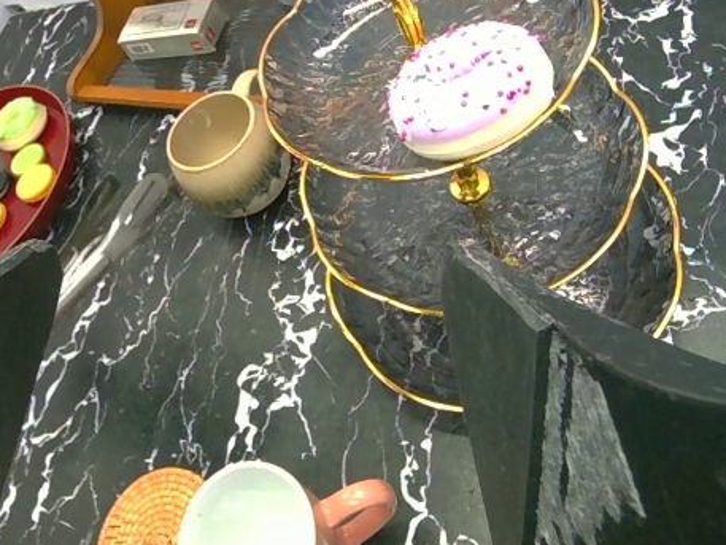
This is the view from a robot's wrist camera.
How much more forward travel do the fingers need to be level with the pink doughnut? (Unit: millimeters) 117
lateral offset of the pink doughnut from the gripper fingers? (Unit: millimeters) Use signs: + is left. -85
